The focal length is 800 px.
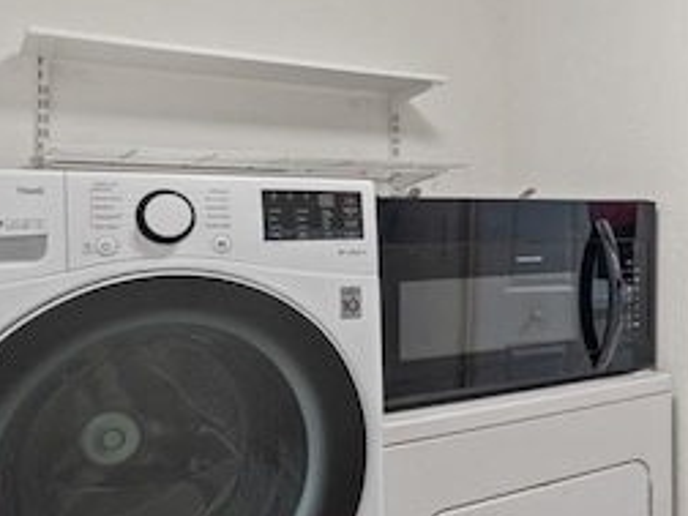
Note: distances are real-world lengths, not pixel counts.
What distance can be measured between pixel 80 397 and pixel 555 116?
57.6 inches

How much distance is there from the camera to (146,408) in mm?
1288

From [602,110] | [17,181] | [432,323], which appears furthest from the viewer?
[602,110]

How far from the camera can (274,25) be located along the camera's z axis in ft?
7.22

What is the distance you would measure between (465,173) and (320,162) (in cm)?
48

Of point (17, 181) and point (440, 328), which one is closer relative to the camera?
point (17, 181)

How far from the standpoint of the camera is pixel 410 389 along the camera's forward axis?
162 centimetres

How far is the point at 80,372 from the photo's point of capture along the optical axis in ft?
4.12

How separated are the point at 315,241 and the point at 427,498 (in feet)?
1.79

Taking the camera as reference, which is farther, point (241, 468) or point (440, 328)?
point (440, 328)

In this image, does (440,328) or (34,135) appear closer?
(440,328)

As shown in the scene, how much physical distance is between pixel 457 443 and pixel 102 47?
116cm

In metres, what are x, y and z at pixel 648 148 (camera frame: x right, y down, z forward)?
(0.75, -0.27, 1.85)

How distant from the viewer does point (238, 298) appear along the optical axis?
4.33ft

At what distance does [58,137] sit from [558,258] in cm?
118

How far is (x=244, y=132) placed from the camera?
2.21m

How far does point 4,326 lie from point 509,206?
951mm

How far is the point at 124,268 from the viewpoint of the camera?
1264 millimetres

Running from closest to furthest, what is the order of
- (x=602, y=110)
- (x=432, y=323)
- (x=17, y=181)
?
(x=17, y=181) → (x=432, y=323) → (x=602, y=110)

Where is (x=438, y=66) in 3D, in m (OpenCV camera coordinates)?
(0.29, -0.57, 2.38)

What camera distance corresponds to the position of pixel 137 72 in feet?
6.90

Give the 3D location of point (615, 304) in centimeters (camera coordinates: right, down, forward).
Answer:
(63, 11, 177)

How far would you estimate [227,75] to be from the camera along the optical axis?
7.09ft
